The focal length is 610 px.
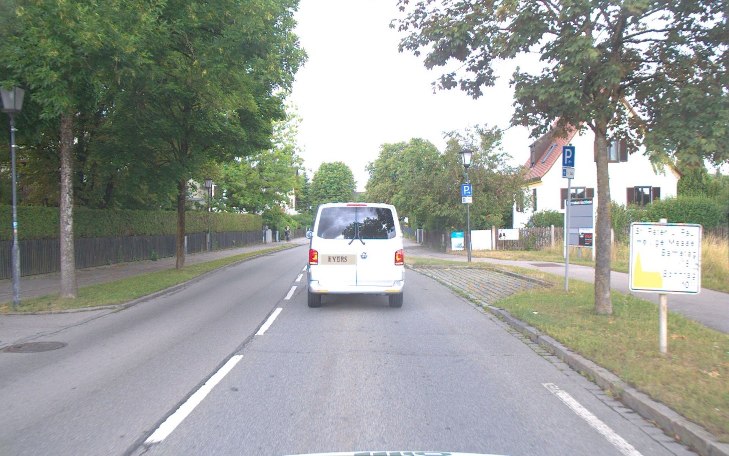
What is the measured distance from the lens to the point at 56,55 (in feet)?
30.5

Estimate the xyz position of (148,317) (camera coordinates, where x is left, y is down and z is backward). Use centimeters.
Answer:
(405, 161, -1117)

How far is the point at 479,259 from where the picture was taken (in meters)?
25.7

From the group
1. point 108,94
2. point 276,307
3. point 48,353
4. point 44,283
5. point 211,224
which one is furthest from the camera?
point 211,224

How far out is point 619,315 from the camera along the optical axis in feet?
31.6

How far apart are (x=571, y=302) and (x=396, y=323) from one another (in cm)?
337

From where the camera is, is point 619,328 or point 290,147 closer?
point 619,328

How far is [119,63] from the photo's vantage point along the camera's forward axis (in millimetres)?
10226

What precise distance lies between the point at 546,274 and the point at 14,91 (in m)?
13.2

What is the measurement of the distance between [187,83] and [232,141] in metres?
7.29

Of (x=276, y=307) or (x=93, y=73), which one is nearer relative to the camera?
(x=93, y=73)

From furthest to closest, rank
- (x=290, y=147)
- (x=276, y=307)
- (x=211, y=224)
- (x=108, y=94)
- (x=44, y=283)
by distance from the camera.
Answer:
(x=290, y=147) → (x=211, y=224) → (x=108, y=94) → (x=44, y=283) → (x=276, y=307)

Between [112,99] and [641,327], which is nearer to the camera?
[641,327]

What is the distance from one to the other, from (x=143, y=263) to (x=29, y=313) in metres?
15.0

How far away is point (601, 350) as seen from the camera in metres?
6.90

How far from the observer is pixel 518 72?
11.0m

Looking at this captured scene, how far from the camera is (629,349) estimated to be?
7035 mm

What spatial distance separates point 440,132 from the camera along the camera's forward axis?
3070cm

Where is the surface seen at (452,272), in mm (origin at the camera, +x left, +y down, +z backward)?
(-2718, 1530, -20368)

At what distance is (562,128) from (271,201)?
1628 inches

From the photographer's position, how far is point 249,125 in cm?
2281

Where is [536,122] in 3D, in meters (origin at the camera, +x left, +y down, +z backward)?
(-3.27, -1.91, -12.08)

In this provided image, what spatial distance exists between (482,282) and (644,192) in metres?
29.2
